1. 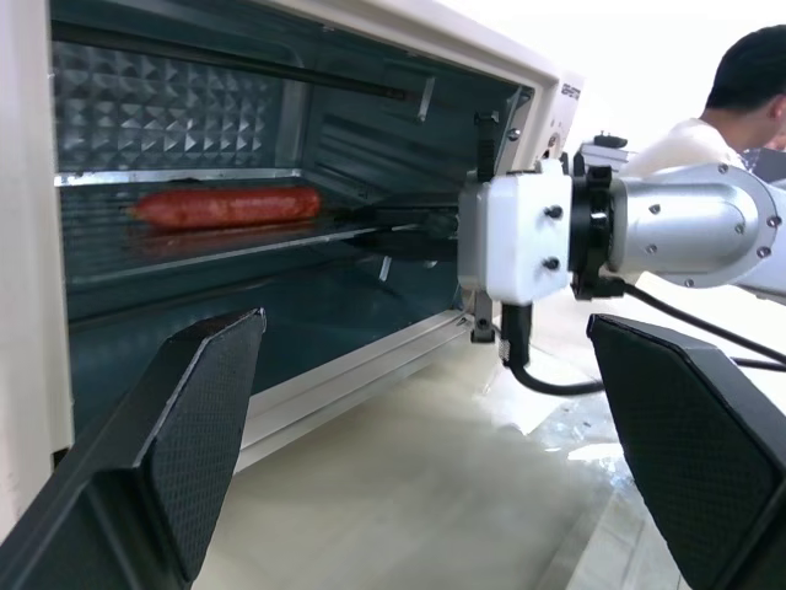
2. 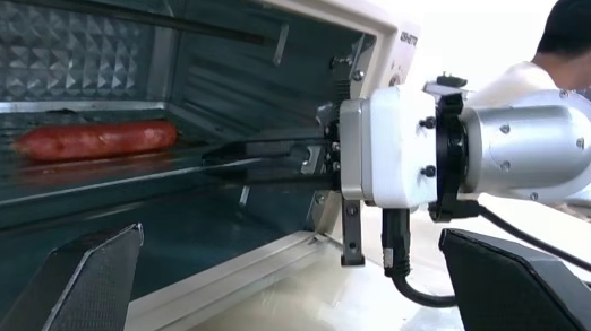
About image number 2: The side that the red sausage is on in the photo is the left.
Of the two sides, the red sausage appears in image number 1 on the left.
